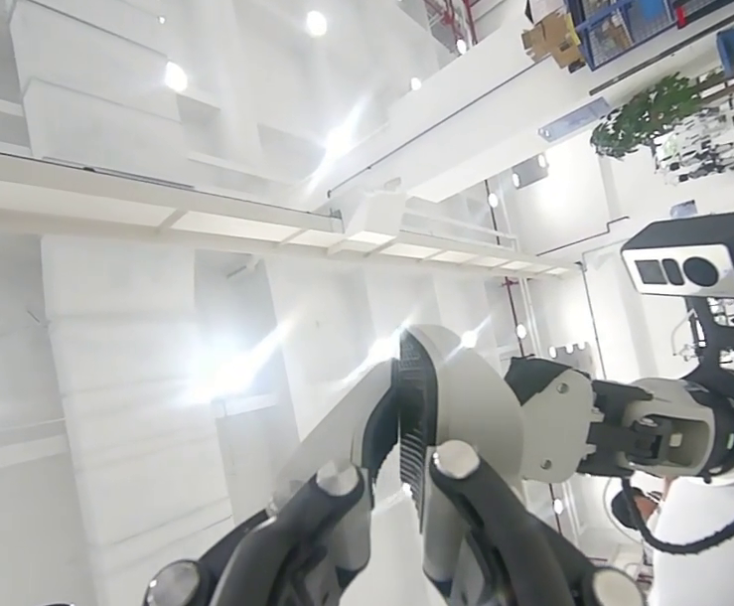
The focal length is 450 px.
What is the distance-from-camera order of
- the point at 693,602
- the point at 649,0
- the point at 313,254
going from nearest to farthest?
1. the point at 693,602
2. the point at 649,0
3. the point at 313,254

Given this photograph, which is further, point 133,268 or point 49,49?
point 133,268

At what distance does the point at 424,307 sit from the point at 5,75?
5.050 m

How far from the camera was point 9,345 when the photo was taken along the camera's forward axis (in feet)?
13.242

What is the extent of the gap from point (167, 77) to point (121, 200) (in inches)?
50.45

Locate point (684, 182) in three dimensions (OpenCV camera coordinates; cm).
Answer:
(405.7, -149.2, 555.1)

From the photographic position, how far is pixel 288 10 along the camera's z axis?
5.534m

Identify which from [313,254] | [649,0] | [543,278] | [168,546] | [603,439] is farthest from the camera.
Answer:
[543,278]

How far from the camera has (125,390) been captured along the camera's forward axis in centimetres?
433.9

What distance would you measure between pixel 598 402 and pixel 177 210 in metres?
4.628

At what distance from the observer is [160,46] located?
4.450 metres

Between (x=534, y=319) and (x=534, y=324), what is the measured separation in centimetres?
9.9

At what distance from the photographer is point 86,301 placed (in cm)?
430.0

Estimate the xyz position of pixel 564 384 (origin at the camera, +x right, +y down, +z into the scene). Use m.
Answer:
(0.098, 0.042, 0.208)

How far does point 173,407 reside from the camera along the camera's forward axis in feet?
14.952

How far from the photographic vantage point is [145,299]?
4.589 m

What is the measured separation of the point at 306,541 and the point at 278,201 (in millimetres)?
5475

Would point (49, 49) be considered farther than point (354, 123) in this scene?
No

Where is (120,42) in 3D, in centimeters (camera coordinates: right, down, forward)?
(-208.0, -217.9, 424.3)

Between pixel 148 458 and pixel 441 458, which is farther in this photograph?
pixel 148 458

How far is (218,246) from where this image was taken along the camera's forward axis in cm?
505.4

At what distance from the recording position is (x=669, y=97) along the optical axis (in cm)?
447.2

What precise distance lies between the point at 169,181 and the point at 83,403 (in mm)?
2204
